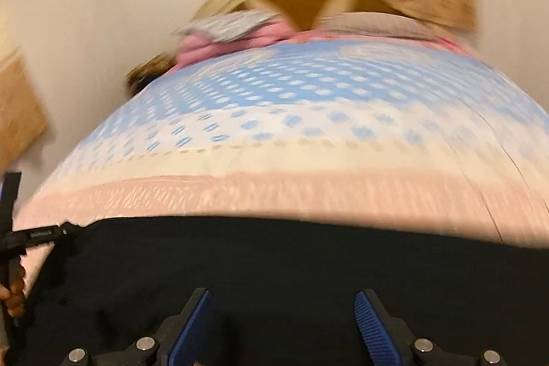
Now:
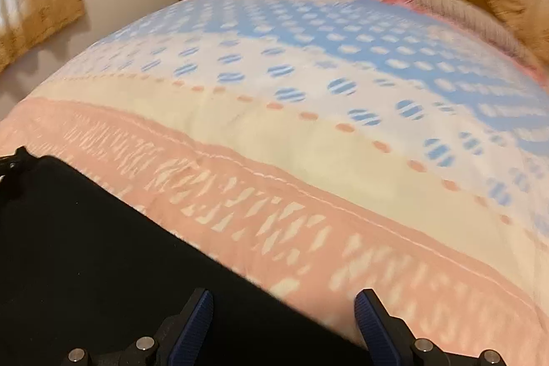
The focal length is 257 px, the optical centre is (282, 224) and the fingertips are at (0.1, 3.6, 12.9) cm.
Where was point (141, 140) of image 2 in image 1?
[178, 187]
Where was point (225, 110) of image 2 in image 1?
[227, 156]
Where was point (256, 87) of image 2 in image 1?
[239, 138]
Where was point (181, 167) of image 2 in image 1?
[216, 191]
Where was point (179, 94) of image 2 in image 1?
[189, 157]
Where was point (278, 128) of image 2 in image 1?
[266, 155]
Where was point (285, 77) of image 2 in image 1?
[255, 127]
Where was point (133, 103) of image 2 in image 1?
[155, 170]
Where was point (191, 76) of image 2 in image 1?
[191, 144]
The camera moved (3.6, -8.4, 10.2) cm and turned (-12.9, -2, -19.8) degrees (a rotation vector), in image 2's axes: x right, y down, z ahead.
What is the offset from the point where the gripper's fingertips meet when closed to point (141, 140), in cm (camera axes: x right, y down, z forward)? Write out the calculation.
Same point in image 1: (178, 187)
Lens distortion: too large to triangulate
Depth ≈ 19.5 cm
Right of the camera ≈ -12.6 cm
Down from the camera ≈ -7.6 cm
From the fingertips = (right, down, depth) - fingertips = (-12.6, -7.6, 19.5) - (0.1, 3.6, 12.9) = (-12.7, -11.2, 6.6) cm
Between the fingers? no
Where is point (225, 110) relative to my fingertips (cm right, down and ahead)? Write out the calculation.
Same point in image 1: (227, 156)
Lens distortion: too large to triangulate
Depth ≈ 21.0 cm
Right of the camera ≈ -5.1 cm
Down from the camera ≈ -10.3 cm
From the fingertips = (right, down, depth) - fingertips = (-5.1, -10.3, 21.0) - (0.1, 3.6, 12.9) = (-5.2, -13.9, 8.1) cm
Between the fingers? no
